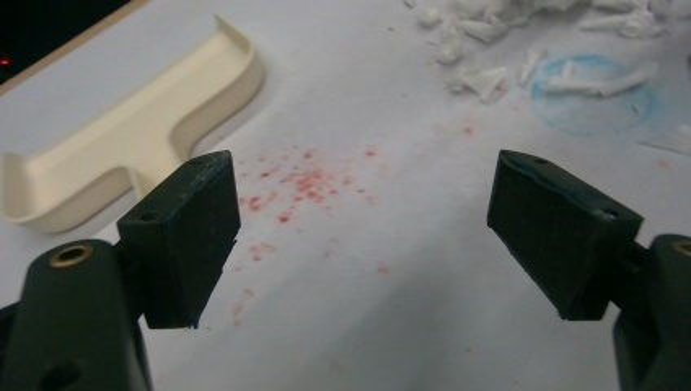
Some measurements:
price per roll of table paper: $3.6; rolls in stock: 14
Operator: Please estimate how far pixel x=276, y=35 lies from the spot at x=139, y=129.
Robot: approx 11.4 centimeters
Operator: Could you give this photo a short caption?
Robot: Gripper above a stained white work surface
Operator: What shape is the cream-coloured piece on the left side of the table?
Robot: It is roughly T-shaped, with a raised rim and curved inner corners.
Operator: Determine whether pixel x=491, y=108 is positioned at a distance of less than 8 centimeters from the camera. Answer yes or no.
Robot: No.
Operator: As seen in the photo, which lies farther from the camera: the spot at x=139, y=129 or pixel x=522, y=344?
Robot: The spot at x=139, y=129 is the more distant one.
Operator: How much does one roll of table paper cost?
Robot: $3.6
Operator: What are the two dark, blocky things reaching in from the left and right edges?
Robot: Gripper fingers
